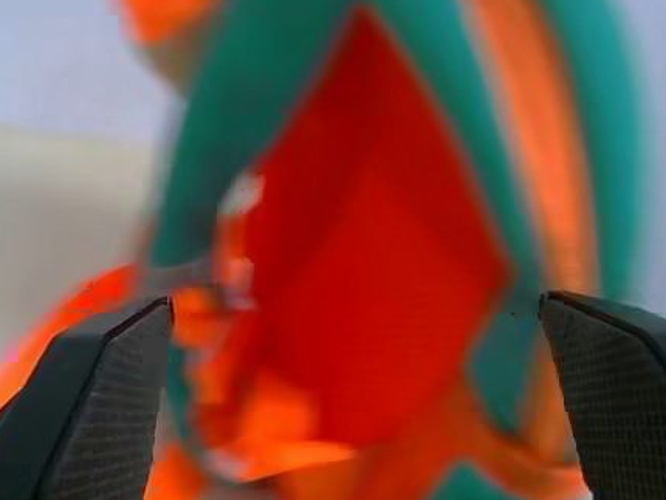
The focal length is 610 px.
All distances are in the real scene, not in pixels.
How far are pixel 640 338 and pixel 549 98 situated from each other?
5.6 cm

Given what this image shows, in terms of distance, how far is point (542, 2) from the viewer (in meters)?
0.126

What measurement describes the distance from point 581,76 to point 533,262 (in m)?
0.035

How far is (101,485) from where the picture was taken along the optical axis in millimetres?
68

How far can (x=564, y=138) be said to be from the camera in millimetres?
117

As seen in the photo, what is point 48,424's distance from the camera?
61 mm

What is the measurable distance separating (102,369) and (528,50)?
0.098 m

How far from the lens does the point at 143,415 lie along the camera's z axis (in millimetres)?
85

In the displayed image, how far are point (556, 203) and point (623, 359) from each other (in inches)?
1.77

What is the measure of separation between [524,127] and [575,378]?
0.049 meters

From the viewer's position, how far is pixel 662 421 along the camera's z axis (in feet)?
0.233

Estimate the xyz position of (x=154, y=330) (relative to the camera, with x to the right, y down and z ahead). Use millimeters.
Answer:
(-28, 13, 93)

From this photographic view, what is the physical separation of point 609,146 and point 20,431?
10.8 centimetres

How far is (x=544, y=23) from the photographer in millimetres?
122

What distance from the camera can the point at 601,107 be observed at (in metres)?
0.116

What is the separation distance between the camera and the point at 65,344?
0.242 feet

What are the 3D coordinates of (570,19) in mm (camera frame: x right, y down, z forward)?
(46, -44, 122)

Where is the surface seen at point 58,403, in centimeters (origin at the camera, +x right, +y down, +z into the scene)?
(-3.0, 1.6, 6.3)
